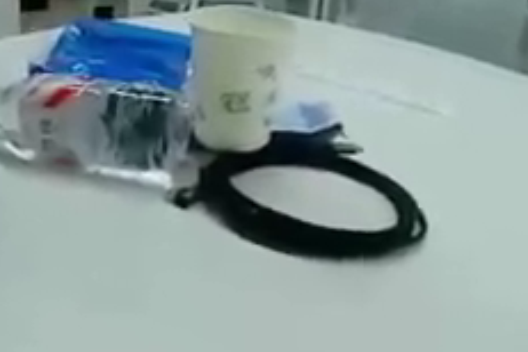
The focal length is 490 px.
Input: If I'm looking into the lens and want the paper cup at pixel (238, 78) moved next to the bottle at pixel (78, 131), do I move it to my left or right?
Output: right
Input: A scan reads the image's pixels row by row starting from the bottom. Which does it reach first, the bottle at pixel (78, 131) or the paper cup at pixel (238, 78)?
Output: the bottle
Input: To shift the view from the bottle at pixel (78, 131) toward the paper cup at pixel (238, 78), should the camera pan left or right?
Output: right
